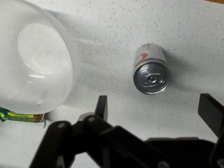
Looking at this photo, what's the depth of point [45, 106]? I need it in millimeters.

332 millimeters

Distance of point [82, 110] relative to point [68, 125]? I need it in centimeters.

30.7 centimeters

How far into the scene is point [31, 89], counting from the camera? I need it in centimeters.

37.4 centimeters

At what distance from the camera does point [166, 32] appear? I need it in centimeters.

30.5 centimeters

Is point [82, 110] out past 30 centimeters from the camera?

yep

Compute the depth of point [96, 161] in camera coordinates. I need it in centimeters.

11.0 centimeters

